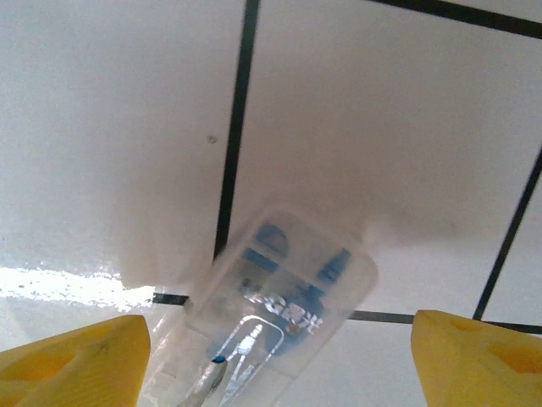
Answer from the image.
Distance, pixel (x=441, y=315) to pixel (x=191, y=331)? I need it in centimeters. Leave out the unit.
8.0

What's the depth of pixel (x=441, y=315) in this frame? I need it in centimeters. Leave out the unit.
8.4

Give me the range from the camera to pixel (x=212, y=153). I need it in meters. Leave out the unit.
0.098

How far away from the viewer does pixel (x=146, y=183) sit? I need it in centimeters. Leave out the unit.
9.9

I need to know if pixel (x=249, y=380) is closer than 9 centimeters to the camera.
nope

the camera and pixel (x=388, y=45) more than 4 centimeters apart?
yep

